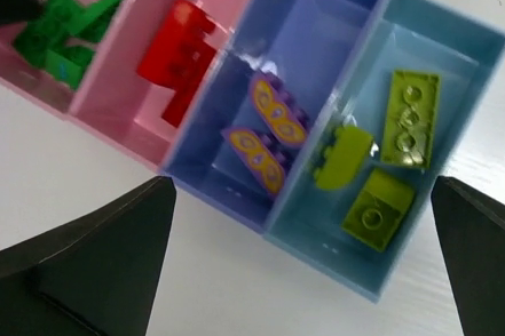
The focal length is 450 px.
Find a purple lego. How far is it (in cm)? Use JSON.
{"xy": [287, 121], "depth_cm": 30.0}
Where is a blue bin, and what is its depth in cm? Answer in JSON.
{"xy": [420, 36], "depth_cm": 32.2}
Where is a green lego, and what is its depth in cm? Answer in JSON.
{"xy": [375, 217], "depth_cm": 30.0}
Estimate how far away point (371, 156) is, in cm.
31.9
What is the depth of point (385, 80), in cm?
32.4
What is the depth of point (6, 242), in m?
0.37
